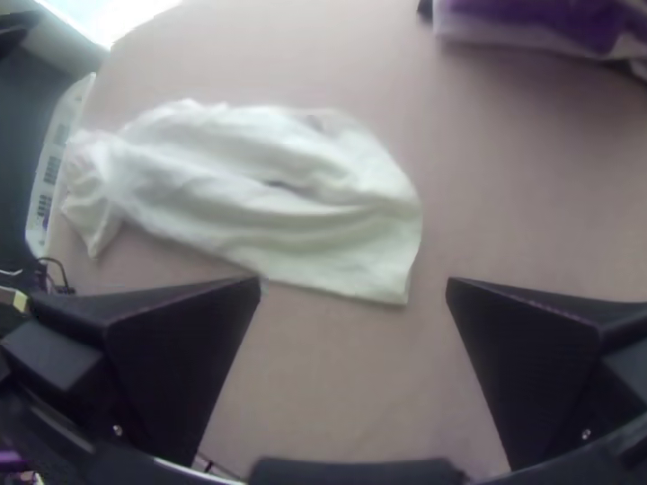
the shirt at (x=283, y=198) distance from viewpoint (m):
0.278
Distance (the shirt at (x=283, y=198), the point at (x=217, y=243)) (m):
0.089
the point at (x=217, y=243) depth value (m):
0.307
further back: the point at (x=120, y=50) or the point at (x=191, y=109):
point at (x=120, y=50)
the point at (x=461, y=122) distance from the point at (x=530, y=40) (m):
0.119
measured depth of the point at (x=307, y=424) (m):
0.263
